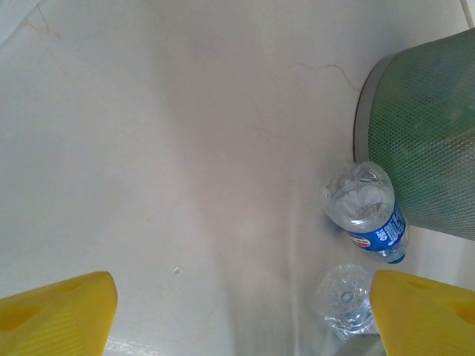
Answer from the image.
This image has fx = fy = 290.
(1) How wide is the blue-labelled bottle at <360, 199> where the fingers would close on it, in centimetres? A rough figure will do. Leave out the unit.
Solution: 6
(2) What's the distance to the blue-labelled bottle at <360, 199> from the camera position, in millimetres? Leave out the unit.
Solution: 249
